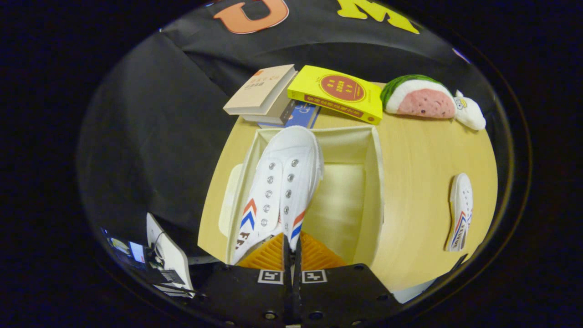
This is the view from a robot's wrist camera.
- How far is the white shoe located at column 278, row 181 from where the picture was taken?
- The camera sees the white shoe located at column 278, row 181 at a depth of 14.7 cm.
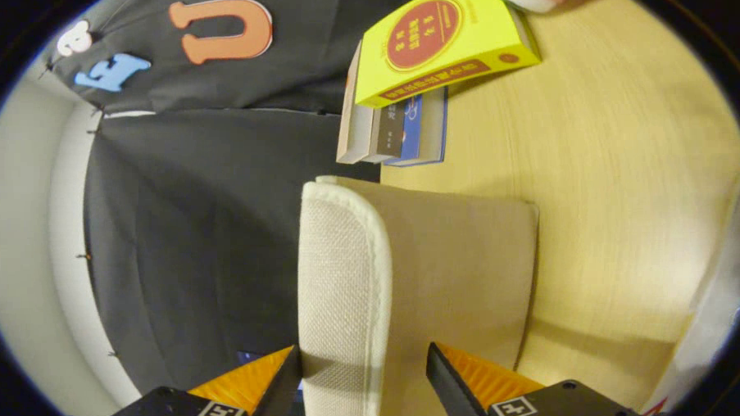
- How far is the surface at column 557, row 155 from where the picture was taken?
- The camera sees the surface at column 557, row 155 at a depth of 16.3 cm.
